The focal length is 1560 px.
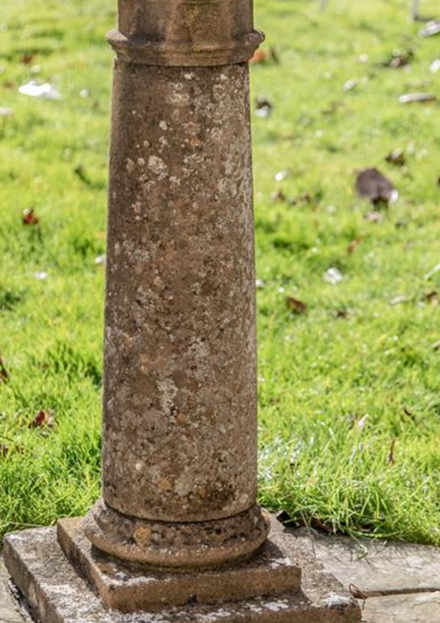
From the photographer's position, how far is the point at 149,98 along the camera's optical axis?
3.07 metres

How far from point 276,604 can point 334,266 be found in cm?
251

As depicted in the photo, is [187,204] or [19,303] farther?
[19,303]

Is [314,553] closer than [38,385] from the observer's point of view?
Yes

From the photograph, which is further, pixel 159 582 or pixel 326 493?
pixel 326 493

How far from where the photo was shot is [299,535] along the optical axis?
3.81 m

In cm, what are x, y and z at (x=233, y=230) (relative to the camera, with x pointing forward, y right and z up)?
(316, 3, 16)

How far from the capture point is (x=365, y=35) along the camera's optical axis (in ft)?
28.9

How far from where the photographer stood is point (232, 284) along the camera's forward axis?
10.4ft

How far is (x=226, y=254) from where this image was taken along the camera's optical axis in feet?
10.3

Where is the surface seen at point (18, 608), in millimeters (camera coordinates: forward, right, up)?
(3371, -432, -637)

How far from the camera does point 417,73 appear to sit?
26.7 feet

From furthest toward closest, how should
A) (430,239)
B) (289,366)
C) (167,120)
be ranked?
(430,239)
(289,366)
(167,120)

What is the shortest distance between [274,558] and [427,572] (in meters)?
0.49

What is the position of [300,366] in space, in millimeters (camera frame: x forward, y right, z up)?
(4721, 242, -167)

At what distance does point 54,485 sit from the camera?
3.86 metres

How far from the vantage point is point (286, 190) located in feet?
20.8

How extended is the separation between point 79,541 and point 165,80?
1.04 meters

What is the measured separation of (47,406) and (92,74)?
12.3ft

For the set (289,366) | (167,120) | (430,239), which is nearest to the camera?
(167,120)

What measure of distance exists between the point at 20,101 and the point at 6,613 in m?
4.28

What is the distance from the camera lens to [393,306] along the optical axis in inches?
206

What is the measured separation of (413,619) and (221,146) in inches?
44.4
